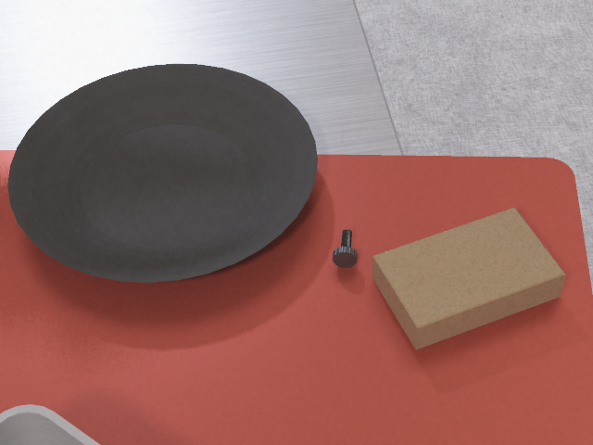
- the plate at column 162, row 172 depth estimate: 0.730 m
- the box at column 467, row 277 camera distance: 0.642 m
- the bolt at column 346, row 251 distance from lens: 0.667 m
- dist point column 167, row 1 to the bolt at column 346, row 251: 0.293 m
